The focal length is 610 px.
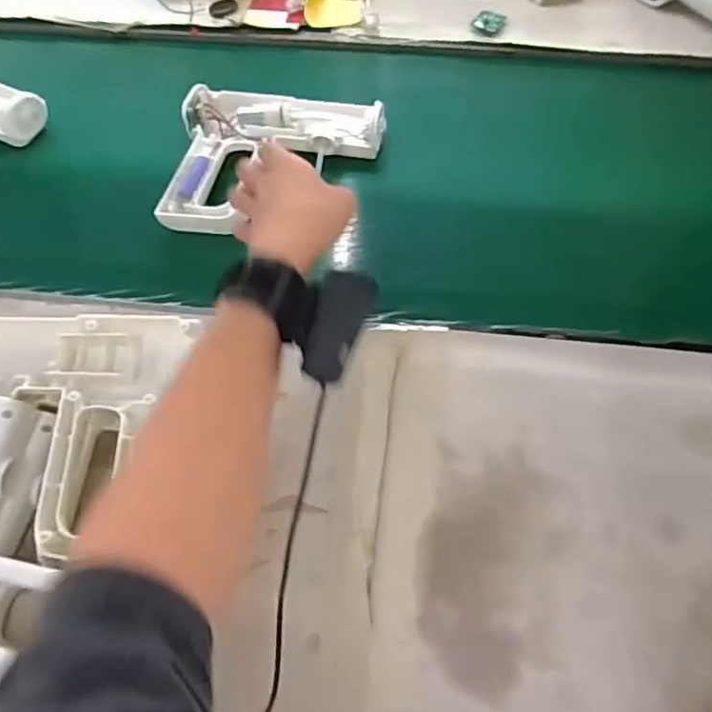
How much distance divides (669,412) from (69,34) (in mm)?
827

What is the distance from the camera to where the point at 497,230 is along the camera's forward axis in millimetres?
705

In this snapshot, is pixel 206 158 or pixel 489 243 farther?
pixel 489 243

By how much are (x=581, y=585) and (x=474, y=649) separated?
0.292 ft

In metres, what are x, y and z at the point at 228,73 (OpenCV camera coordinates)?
(-0.159, -0.356, 0.749)

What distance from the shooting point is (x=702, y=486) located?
466 millimetres

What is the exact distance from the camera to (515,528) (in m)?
0.46

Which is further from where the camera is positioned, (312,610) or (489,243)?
(489,243)

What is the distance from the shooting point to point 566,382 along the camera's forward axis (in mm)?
500

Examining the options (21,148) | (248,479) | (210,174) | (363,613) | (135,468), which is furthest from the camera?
(21,148)

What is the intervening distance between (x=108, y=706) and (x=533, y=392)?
0.36m

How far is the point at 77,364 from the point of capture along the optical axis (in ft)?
1.67

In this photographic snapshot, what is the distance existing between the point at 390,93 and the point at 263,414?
0.53 metres

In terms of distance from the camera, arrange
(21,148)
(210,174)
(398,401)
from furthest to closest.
(21,148) → (210,174) → (398,401)

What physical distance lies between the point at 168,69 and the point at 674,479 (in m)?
0.72

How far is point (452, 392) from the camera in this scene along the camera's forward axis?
1.645 ft

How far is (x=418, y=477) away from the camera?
0.49 meters

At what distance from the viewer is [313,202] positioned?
0.40 m

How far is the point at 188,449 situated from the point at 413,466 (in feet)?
0.68

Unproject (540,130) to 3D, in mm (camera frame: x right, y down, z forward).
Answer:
(216, -264, 678)

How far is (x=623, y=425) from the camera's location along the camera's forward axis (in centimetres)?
48.7

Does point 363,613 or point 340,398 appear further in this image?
point 340,398

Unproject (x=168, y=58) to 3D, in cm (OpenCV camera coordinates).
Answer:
(-23.5, -37.4, 74.9)
